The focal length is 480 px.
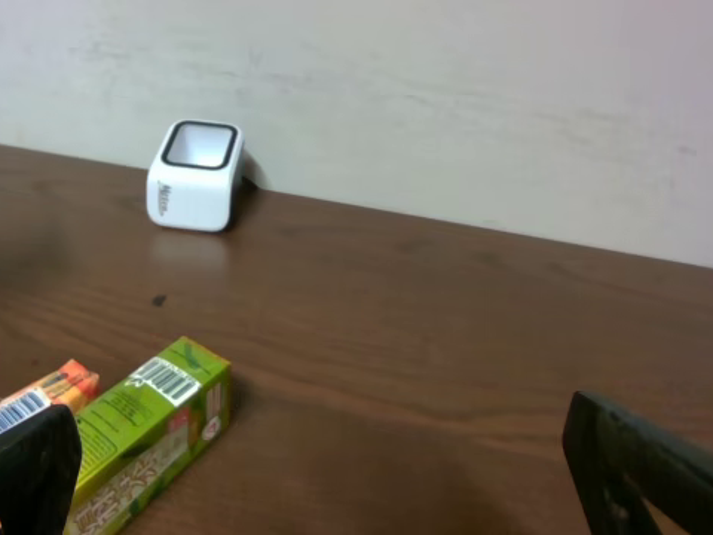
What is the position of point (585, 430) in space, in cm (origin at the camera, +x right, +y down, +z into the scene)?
(4.2, 3.0, 9.3)

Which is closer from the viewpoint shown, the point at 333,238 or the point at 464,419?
the point at 464,419

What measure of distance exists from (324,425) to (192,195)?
0.28m

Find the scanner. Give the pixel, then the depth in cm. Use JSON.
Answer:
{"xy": [195, 176], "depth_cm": 46.3}

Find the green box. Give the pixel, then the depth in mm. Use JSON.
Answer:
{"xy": [144, 424], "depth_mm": 212}

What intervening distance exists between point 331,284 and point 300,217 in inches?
5.45

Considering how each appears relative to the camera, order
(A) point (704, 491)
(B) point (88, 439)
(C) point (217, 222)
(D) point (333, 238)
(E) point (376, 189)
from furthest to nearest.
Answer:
(E) point (376, 189) > (D) point (333, 238) > (C) point (217, 222) > (B) point (88, 439) > (A) point (704, 491)

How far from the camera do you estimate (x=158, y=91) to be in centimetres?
56.0

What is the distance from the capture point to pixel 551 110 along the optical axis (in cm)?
51.6

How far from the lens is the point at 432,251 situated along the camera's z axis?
20.60 inches

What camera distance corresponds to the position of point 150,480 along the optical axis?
228 millimetres

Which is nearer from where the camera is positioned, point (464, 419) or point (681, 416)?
point (464, 419)

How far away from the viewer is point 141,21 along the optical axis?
0.53m

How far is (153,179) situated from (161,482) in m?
0.31

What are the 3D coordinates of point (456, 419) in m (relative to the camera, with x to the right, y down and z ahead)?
(0.066, 0.101, 0.326)

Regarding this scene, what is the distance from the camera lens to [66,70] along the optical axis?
563mm

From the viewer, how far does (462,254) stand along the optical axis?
52.9 centimetres

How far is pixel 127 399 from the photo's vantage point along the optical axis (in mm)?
221

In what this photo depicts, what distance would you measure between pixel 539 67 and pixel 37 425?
1.749 feet
